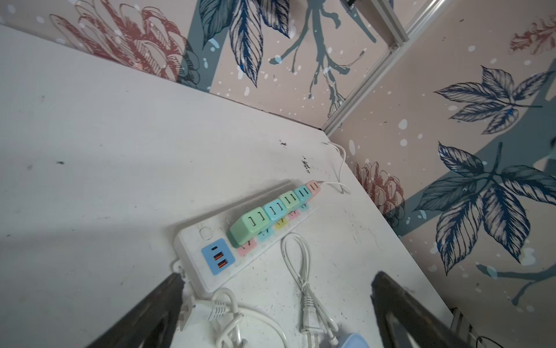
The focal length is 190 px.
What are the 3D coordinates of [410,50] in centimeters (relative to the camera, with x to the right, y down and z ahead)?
(47.9, -39.8, 69.7)

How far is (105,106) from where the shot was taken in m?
0.32

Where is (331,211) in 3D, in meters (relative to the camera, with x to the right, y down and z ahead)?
(0.145, 0.102, 0.516)

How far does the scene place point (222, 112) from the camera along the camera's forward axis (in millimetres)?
512

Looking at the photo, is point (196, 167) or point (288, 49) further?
point (288, 49)

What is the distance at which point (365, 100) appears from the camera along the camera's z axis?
81.7 centimetres

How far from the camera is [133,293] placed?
0.668ft

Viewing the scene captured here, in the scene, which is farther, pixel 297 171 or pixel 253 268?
pixel 297 171

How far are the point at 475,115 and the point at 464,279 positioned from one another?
43.9 centimetres

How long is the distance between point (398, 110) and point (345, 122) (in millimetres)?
214

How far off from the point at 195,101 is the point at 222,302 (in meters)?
0.41

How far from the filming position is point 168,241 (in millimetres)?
252

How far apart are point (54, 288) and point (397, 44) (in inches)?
38.45

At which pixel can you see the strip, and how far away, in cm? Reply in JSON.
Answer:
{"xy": [188, 241], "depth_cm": 23.8}

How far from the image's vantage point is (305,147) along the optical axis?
0.67 m

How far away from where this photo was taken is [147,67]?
18.38 inches

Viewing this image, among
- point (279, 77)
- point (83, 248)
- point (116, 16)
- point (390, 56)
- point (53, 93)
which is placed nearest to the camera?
point (83, 248)

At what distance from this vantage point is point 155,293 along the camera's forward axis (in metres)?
0.08
